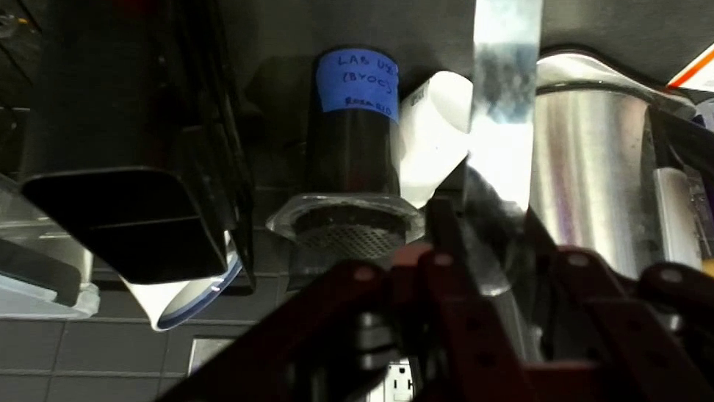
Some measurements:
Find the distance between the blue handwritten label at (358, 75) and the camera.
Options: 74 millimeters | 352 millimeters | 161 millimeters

352 millimeters

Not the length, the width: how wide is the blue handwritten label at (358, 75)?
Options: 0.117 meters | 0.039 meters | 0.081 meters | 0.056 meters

0.056 meters

